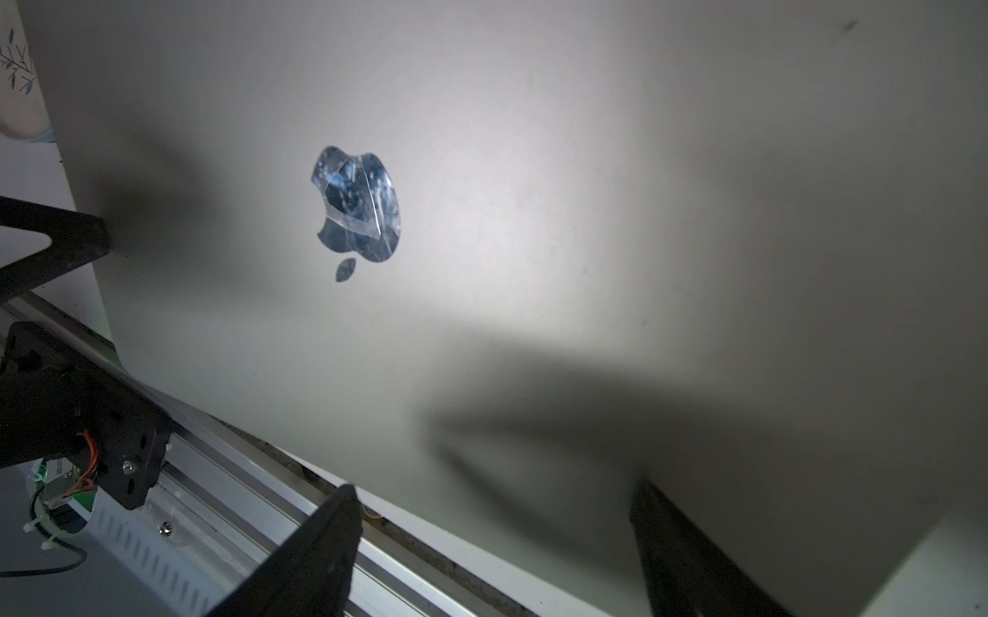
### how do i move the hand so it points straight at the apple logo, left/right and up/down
Left by 4.2 centimetres / up by 6.0 centimetres

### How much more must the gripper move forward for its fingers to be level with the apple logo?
~4.1 centimetres

